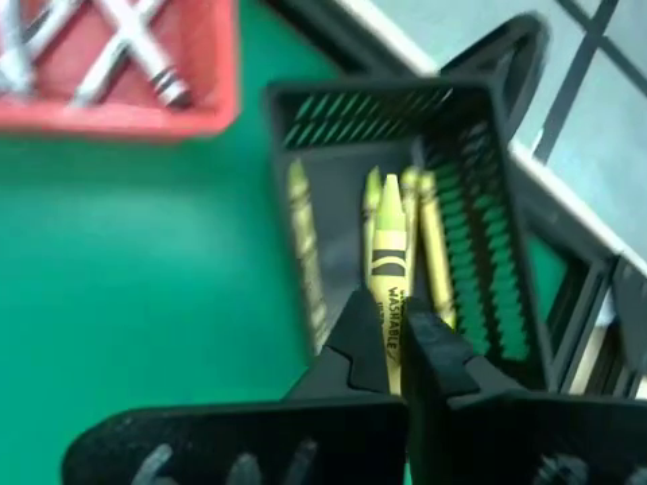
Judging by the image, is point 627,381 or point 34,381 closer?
point 34,381

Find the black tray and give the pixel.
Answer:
[465, 177]

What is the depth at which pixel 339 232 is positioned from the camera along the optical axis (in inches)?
8.43

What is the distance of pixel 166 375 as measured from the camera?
18.3cm

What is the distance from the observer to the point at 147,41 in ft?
0.584

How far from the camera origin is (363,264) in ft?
0.712

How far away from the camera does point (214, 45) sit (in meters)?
0.149

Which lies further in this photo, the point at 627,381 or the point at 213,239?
the point at 627,381

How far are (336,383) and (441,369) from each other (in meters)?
0.018

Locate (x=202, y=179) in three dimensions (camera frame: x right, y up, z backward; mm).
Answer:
(-54, 28, -198)

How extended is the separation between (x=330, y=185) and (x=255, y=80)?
0.061 meters

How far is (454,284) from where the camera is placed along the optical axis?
227mm

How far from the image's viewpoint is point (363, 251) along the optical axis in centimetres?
21.8

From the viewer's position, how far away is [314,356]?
19.7 cm

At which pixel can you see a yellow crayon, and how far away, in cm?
(387, 256), 10.3 cm

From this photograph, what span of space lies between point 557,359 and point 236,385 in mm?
175

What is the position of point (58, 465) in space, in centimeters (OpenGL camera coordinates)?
(-9.9, -8.4, -16.7)

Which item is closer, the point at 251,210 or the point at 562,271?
the point at 251,210

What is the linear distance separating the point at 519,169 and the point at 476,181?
0.051 metres
